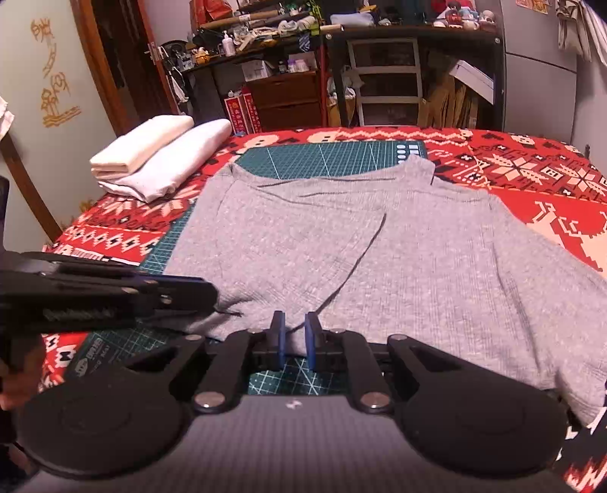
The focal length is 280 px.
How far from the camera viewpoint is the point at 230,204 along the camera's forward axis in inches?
11.53

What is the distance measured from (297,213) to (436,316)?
15.4 cm

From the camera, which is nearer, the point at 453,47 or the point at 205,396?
the point at 205,396

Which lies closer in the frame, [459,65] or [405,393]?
[405,393]

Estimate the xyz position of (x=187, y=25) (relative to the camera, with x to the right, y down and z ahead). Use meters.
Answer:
(-0.871, -1.860, 1.662)

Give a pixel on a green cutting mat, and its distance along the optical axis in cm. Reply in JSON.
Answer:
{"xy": [342, 156], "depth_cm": 38.2}

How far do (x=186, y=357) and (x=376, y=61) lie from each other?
6.423 feet

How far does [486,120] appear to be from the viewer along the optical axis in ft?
4.017

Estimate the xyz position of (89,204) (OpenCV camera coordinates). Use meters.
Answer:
(-1.195, -0.267, 1.326)

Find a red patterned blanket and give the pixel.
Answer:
(531, 171)

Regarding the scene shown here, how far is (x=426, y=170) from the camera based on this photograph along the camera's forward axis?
0.870 feet

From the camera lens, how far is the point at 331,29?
44.65 inches

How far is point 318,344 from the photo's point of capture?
0.093 m

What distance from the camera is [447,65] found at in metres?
1.175

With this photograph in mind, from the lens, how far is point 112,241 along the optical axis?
1.119 feet

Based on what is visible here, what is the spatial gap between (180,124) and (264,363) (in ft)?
1.957

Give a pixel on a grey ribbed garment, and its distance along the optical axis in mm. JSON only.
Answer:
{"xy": [417, 258], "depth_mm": 194}

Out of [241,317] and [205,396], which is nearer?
[205,396]

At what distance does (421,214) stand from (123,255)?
1.109 ft

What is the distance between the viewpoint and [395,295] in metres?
0.177
